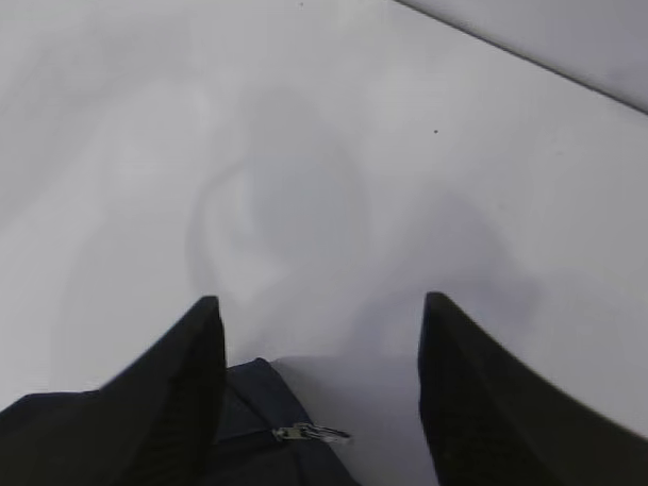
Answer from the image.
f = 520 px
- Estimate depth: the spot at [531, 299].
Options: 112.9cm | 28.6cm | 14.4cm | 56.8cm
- 28.6cm
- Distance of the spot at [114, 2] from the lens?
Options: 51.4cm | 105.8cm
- 51.4cm
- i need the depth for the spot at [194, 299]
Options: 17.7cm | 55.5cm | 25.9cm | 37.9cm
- 37.9cm
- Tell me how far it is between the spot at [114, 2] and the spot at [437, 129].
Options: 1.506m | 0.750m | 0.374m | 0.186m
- 0.374m
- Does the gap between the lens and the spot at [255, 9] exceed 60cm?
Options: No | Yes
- No
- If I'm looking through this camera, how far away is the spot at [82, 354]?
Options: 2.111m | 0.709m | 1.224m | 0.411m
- 0.411m
